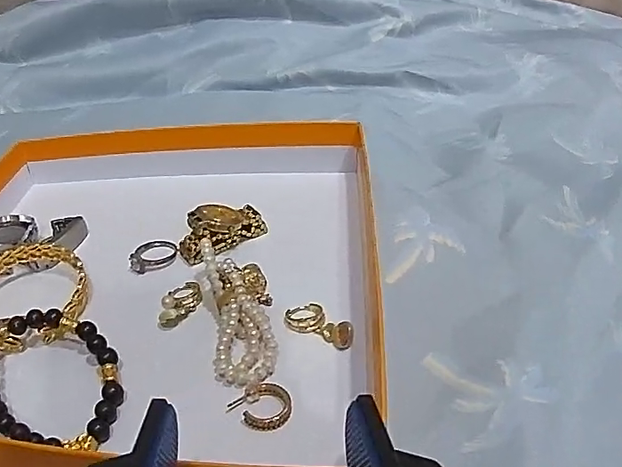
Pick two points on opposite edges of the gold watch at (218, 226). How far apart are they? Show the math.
True span ≈ 3.6 cm
Edge pixels: (187, 237), (258, 213)
Span in pixels = √((258 - 187)² + (237 - 213)²) = 75 px
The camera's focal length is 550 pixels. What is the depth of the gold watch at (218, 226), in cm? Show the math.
Depth = focal length × true span / span in pixels = 550 × 3.6 / 75 = 26.4 cm
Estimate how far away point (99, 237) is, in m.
0.275
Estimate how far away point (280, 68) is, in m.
0.394
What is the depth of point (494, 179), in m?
0.276
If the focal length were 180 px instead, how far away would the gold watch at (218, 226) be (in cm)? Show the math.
Depth = focal length × true span / span in pixels = 180 × 3.6 / 75 = 8.6 cm
